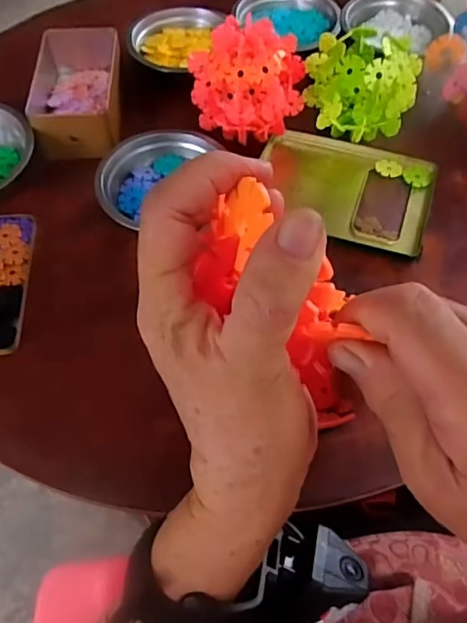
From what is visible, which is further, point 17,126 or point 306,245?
point 17,126

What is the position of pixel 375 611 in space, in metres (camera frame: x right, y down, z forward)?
(0.078, 0.165, 0.282)

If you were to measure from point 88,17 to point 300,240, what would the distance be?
2.385 ft

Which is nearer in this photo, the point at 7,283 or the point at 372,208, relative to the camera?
the point at 7,283

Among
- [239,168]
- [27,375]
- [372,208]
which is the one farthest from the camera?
[372,208]

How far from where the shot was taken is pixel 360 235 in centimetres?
55.4

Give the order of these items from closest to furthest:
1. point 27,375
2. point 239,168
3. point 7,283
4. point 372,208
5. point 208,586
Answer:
point 239,168, point 208,586, point 27,375, point 7,283, point 372,208

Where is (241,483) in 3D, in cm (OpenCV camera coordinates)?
(0.3, 5.9, 17.8)

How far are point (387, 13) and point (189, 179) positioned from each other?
681 millimetres

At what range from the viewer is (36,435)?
0.444 metres

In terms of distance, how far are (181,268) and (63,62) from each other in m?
0.628

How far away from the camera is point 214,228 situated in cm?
19.1

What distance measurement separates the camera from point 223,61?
542 millimetres

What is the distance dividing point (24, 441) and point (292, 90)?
45.4 cm

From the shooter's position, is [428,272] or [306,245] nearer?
[306,245]

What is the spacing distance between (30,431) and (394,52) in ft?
1.678

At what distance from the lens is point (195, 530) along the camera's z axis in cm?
19.3

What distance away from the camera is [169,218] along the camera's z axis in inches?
7.00

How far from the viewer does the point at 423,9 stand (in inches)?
27.24

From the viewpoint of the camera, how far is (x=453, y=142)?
24.62 inches

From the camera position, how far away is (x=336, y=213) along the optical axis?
56.7cm

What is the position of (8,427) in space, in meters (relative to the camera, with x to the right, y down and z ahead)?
(-0.193, 0.099, 0.447)

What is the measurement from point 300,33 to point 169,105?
242 mm
